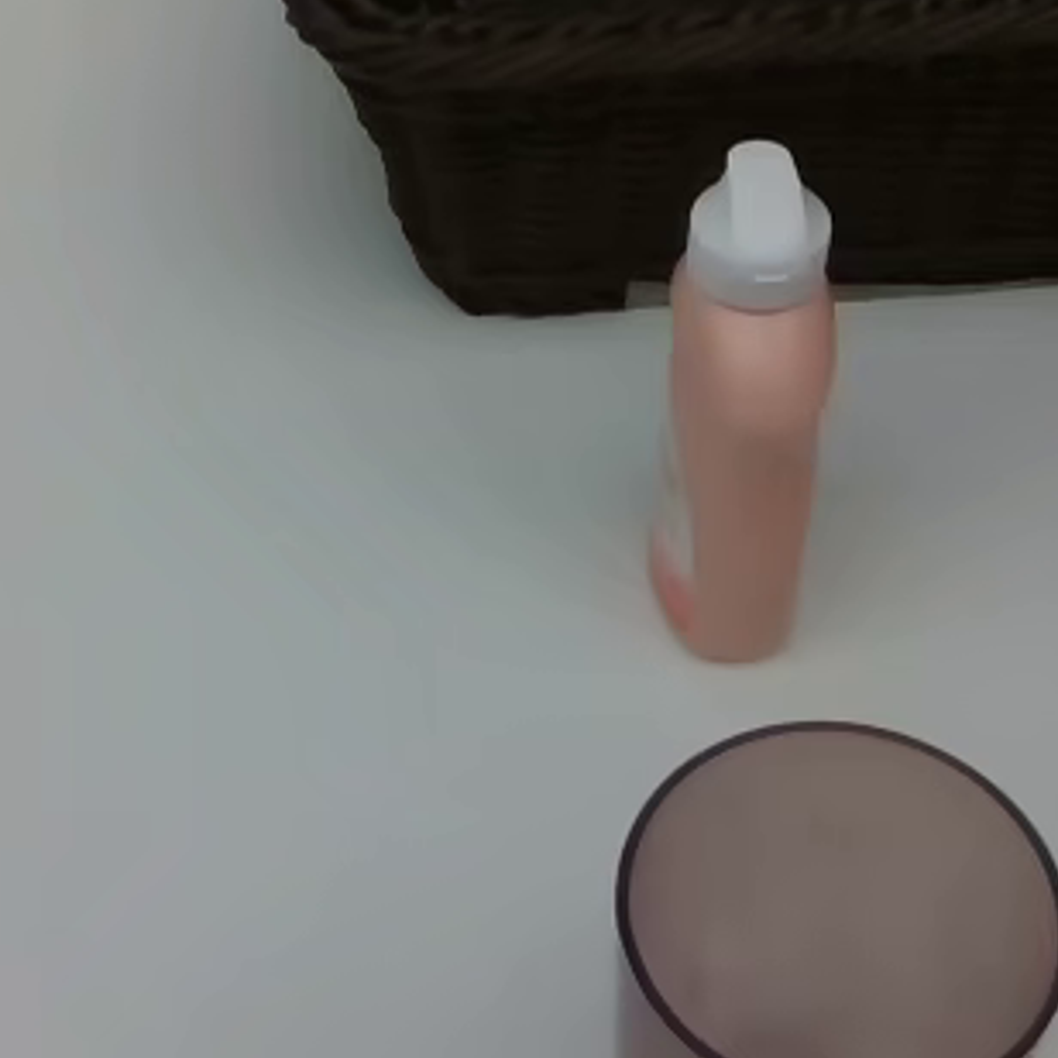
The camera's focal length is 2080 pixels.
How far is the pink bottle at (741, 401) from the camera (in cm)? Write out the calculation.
Actual size ~ 3.1 cm
Edge pixels: (672, 396), (826, 408)
Apparent size = sqrt((826 - 672)**2 + (408 - 396)**2) = 154 px
Distance from the camera = focal length * actual size / apparent size = 2080 * 3.1 / 154 = 41.9 cm
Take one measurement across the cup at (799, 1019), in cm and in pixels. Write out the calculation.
Actual size ~ 6.2 cm
Edge pixels: (624, 1017), (1047, 1024)
Apparent size = sqrt((1047 - 624)**2 + (1024 - 1017)**2) = 423 px
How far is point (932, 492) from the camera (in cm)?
50.6
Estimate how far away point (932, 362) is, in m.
0.535
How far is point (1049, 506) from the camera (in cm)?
50.4
